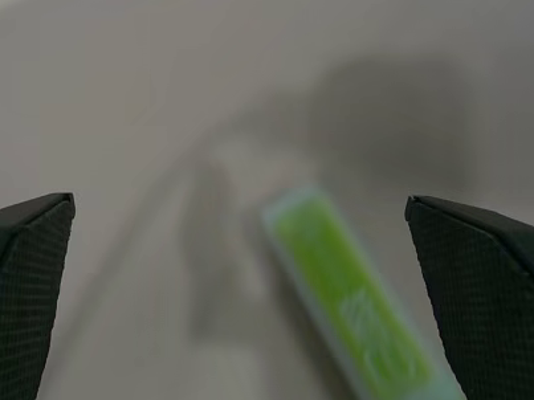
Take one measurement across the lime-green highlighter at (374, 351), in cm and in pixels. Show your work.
Physical size ~ 2.8 cm
Edge pixels: (342, 370), (416, 328)
Apparent size = sqrt((416 - 342)**2 + (370 - 328)**2) = 85 px
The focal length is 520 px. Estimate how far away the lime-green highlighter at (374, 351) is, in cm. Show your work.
Distance from the camera = focal length * physical size / apparent size = 520 * 2.8 / 85 = 17.1 cm
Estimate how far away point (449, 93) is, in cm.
21.3
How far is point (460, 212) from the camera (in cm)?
8.5
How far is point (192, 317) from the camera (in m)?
0.193
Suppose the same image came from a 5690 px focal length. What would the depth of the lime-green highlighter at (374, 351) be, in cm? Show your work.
Distance from the camera = focal length * physical size / apparent size = 5690 * 2.8 / 85 = 187.4 cm
